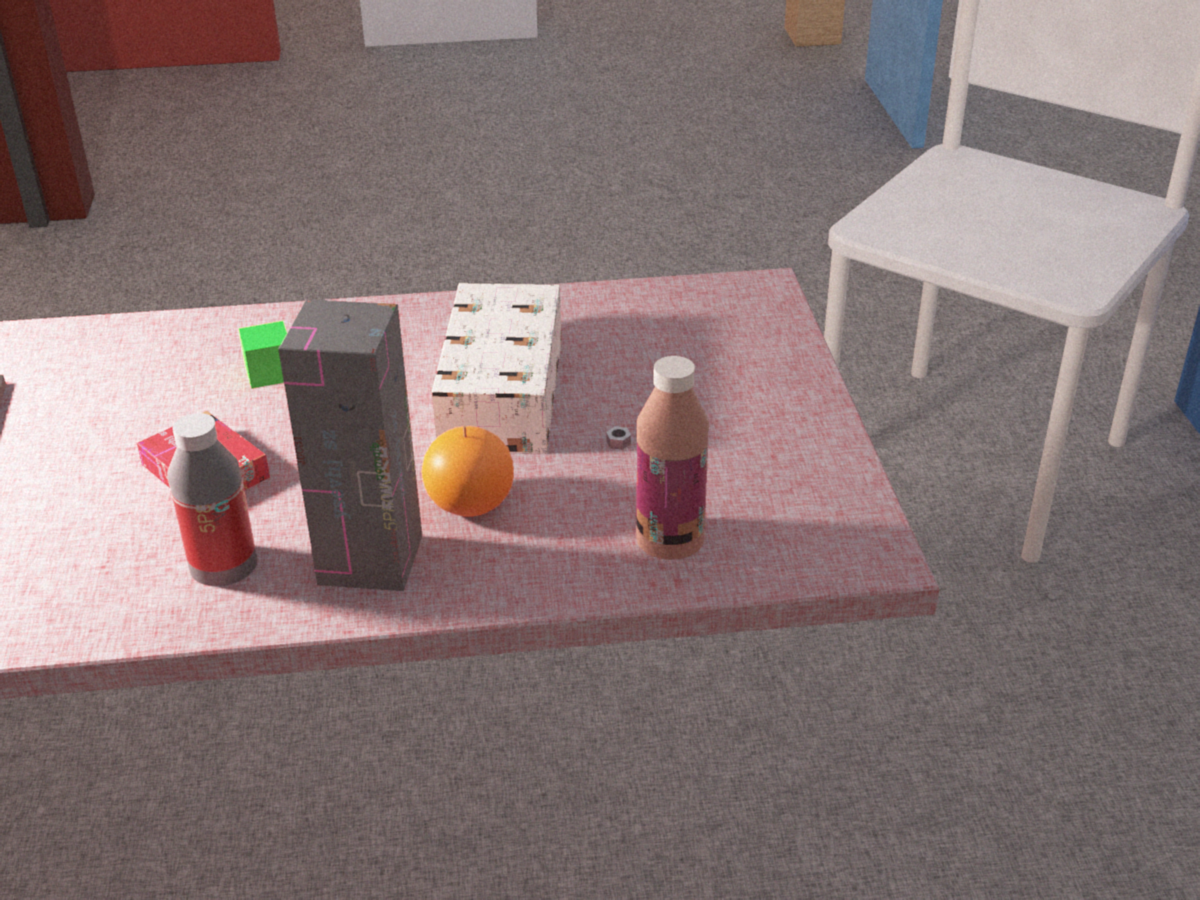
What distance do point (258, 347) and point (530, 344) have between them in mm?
253

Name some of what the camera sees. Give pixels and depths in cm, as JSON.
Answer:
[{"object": "bottle", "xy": [210, 504], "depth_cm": 109.1}]

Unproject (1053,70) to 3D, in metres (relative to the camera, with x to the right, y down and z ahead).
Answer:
(0.715, -0.598, 2.314)

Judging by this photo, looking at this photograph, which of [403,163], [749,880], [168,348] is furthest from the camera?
[403,163]

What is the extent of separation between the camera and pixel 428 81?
12.895ft

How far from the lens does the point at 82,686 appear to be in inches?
42.66

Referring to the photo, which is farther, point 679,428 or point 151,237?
point 151,237

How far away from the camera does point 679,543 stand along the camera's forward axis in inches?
45.20

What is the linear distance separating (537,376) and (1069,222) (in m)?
1.302

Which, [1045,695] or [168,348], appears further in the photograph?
[1045,695]

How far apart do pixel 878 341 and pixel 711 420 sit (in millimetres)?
1615

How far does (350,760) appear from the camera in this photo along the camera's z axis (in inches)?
78.82

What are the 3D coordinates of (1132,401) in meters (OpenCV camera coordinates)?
(0.911, -0.083, 2.510)

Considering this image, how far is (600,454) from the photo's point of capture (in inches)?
50.04

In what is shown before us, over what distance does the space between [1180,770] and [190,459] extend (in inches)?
57.69

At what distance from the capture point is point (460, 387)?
4.083 ft

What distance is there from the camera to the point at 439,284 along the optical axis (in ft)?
10.007

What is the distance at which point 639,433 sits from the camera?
3.633 ft
